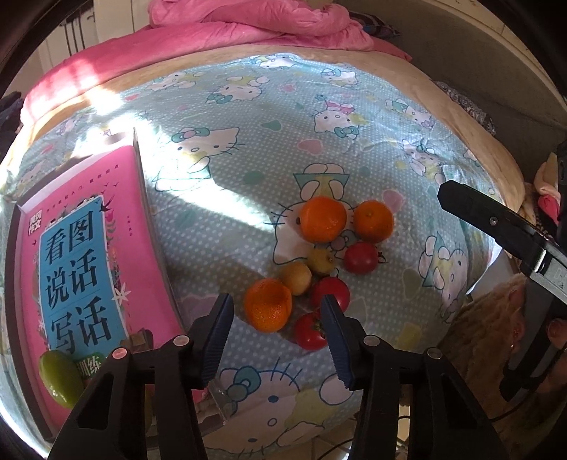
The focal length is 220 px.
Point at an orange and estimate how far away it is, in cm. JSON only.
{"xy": [321, 214], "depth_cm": 17.5}
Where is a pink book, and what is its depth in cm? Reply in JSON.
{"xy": [99, 225], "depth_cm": 15.9}
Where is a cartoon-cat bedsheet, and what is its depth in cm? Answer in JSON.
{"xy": [247, 138], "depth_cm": 24.0}
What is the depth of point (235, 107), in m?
0.271
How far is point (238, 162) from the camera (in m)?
0.220
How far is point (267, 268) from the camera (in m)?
0.176
